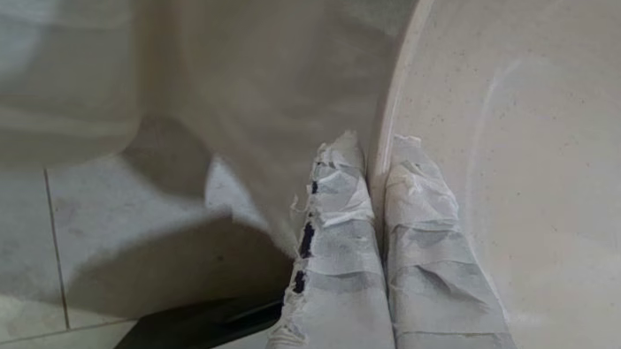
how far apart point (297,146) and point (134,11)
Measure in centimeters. 21.9 cm
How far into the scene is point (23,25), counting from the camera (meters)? 0.549 m
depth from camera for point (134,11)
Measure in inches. 22.4 in
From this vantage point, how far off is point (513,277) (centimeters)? 17.4 cm
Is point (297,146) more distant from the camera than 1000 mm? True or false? false
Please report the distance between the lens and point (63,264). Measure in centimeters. 62.0 cm
